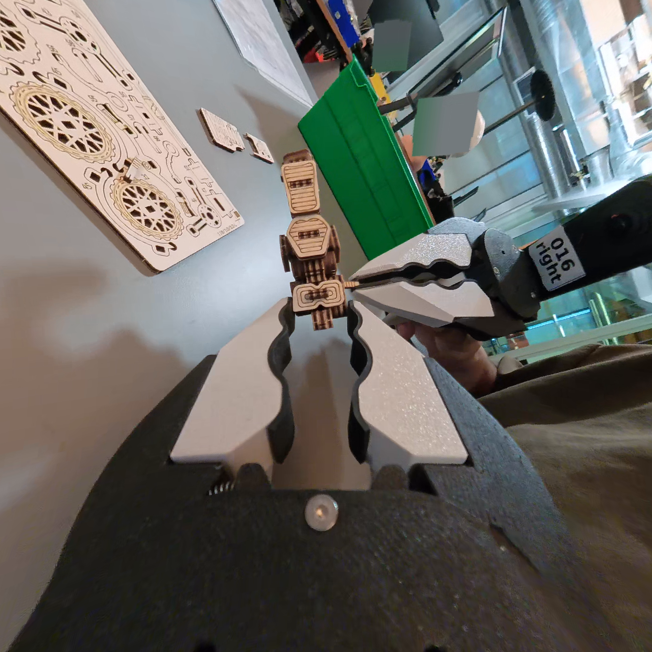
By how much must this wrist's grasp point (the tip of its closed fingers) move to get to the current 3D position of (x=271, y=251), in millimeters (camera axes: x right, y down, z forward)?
(-44, -46, 69)

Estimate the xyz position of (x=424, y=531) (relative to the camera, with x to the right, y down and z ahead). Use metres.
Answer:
(0.017, 0.036, 0.048)

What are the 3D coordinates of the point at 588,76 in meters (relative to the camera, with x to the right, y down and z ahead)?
(3.169, -3.009, 3.300)

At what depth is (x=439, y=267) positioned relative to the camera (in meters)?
0.184

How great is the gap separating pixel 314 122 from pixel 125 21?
0.246 metres

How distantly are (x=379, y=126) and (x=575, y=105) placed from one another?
5.472m

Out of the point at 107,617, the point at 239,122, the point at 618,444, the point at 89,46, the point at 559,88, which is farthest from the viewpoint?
the point at 559,88

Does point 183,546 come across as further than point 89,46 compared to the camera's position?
No

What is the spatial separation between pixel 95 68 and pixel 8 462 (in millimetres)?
185

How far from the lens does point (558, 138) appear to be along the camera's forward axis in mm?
4578

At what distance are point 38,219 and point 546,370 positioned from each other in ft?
1.421

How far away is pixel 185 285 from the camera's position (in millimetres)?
143

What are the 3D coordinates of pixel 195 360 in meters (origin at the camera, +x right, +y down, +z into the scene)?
(-0.063, 0.017, 0.133)

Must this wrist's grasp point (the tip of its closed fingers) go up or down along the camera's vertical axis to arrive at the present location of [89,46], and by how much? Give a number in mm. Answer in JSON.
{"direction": "up", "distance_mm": 131}

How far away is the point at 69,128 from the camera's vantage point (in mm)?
119

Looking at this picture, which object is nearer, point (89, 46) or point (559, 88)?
point (89, 46)

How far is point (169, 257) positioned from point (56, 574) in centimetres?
12.4

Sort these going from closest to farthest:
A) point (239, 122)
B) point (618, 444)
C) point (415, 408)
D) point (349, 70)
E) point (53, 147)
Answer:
1. point (415, 408)
2. point (53, 147)
3. point (618, 444)
4. point (239, 122)
5. point (349, 70)

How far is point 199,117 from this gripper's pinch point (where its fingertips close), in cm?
17.7

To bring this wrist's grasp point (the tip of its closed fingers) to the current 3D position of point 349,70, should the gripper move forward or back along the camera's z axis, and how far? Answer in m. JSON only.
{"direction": "forward", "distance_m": 0.180}

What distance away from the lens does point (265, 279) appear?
0.659ft

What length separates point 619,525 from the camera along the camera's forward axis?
153mm

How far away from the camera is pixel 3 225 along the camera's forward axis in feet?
0.302

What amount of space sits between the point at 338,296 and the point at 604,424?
0.823 feet

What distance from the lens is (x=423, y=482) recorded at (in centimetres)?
6.2

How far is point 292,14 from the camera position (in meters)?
2.971
